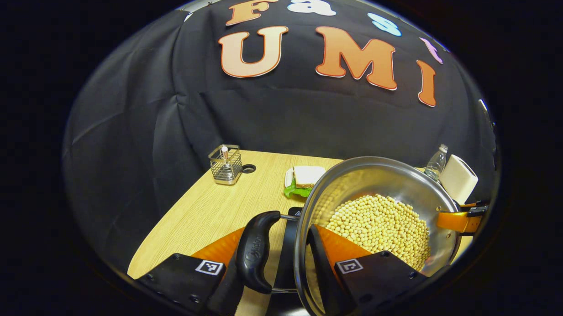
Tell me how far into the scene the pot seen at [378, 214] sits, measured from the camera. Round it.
The distance from the camera to the pot seen at [378, 214] is 7 in.
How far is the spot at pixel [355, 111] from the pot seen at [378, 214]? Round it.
The real-world distance between the spot at pixel [355, 111] and the pot seen at [378, 214] is approximately 20 in.
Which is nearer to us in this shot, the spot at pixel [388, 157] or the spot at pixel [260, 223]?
From the camera's viewpoint, the closer of the spot at pixel [388, 157] and the spot at pixel [260, 223] is the spot at pixel [260, 223].
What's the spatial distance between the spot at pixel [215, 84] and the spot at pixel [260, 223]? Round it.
The distance of the spot at pixel [215, 84] from the spot at pixel [260, 223] is about 27 in.
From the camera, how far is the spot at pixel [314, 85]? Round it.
From the lens, the spot at pixel [314, 85] is about 20 in away.
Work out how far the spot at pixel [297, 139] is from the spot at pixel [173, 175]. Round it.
The straight-line distance between the spot at pixel [297, 139] and the spot at pixel [173, 175] is 26 in.
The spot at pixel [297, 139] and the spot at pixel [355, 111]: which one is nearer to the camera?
The nearer to the camera, of the spot at pixel [297, 139] and the spot at pixel [355, 111], is the spot at pixel [355, 111].
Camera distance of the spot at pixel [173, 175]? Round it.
The depth of the spot at pixel [173, 175] is 23 in.
